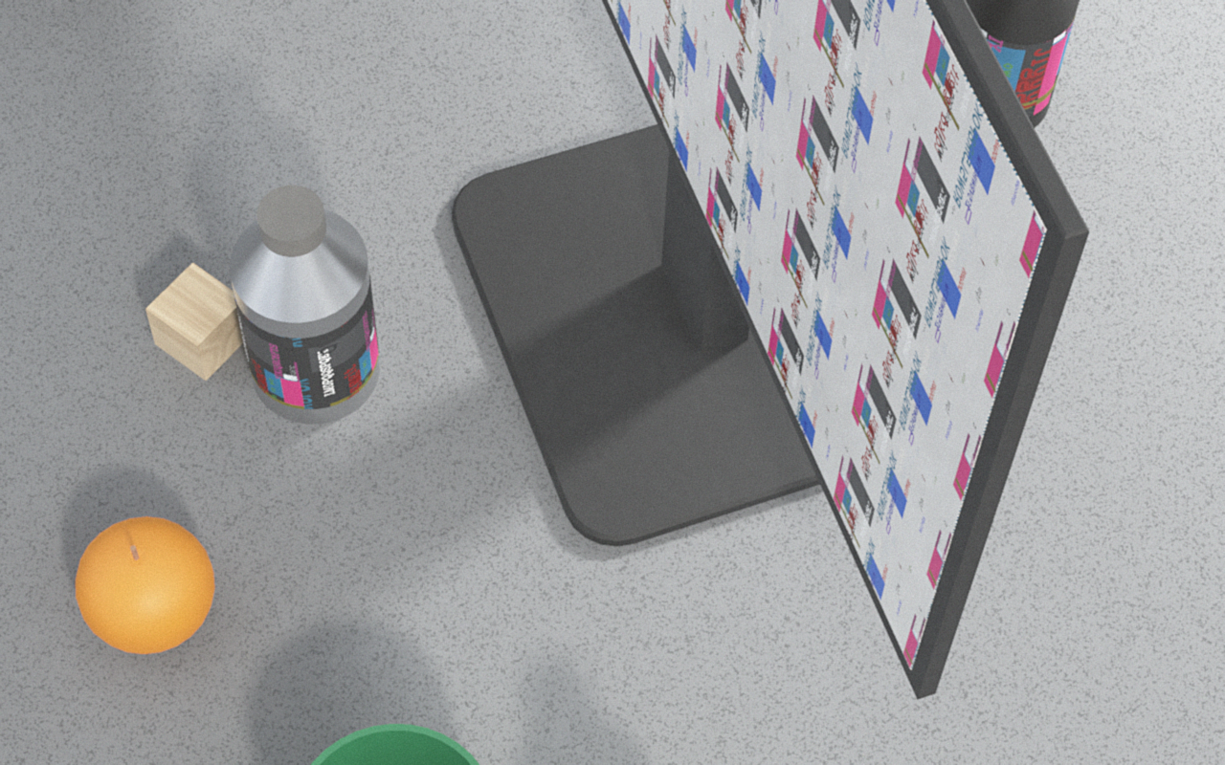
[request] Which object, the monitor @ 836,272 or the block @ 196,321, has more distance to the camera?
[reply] block
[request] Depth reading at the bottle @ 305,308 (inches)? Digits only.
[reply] 45.8
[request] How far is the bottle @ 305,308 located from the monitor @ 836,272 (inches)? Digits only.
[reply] 11.9
